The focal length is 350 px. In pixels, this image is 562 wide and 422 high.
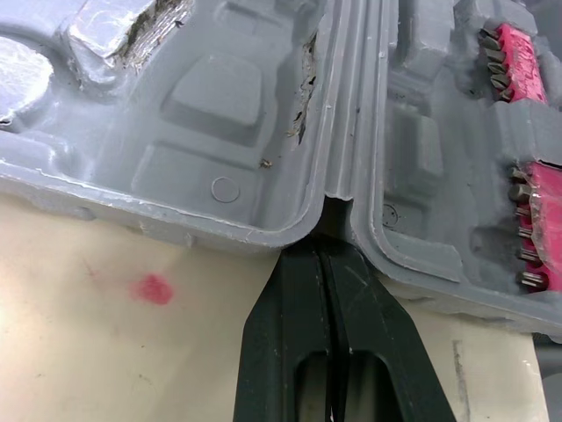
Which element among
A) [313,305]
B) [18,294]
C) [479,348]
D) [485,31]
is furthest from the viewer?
[485,31]

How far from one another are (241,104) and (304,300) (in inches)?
2.84

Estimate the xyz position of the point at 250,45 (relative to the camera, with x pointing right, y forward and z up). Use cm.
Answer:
(-1.3, 12.7, 6.2)

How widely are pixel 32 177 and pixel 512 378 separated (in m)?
0.144

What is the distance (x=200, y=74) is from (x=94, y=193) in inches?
2.43

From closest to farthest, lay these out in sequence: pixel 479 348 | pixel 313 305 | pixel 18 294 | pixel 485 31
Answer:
1. pixel 313 305
2. pixel 18 294
3. pixel 479 348
4. pixel 485 31

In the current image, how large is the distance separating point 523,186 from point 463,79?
5.8 centimetres

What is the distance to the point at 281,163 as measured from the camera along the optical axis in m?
0.106

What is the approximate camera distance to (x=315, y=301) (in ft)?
0.212

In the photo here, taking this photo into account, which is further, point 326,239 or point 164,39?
point 164,39

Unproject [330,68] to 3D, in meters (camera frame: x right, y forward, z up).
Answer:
(0.013, 0.100, 0.042)

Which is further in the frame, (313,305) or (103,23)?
(103,23)

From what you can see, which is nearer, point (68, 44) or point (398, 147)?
point (68, 44)

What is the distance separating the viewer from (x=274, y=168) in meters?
0.106

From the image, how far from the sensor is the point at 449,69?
0.144m

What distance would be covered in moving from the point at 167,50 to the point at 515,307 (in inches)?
4.99

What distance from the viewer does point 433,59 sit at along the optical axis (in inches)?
5.13

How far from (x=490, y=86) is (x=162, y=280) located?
145 mm

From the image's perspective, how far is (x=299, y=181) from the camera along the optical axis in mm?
89

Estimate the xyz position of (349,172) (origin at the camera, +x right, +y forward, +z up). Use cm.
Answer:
(1.6, 8.6, 1.0)

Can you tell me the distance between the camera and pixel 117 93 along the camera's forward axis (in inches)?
3.95

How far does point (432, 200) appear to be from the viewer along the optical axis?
0.114 meters

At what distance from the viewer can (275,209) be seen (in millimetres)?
96
